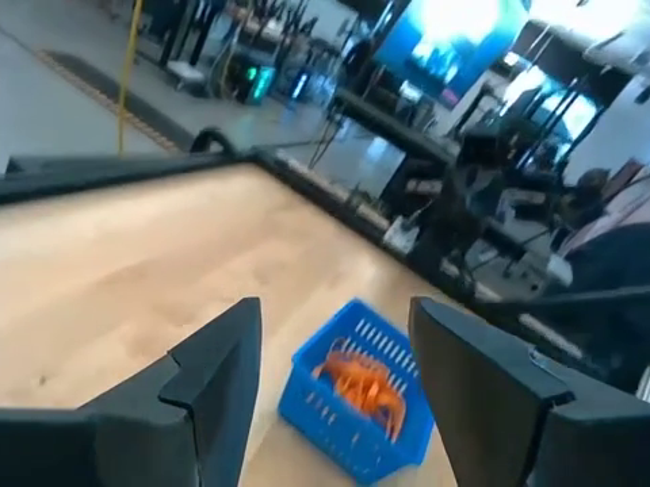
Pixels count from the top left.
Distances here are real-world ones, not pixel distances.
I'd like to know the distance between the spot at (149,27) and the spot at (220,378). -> Roughly 534 centimeters
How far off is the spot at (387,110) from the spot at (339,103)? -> Roughly 16 centimeters
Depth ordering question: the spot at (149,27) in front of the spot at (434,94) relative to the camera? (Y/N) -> N
